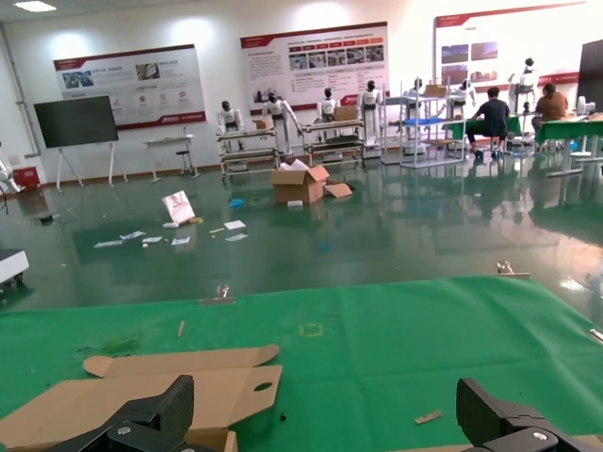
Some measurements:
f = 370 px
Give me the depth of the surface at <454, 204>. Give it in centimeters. 420.8 centimeters.
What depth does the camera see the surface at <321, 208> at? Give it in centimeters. 443.7 centimeters.
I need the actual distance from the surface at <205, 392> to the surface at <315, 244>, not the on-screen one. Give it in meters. 2.897 meters.
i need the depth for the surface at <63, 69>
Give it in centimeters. 610.9 centimeters.
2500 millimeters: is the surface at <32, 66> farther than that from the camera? Yes.
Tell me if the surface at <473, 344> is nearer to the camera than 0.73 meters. Yes.
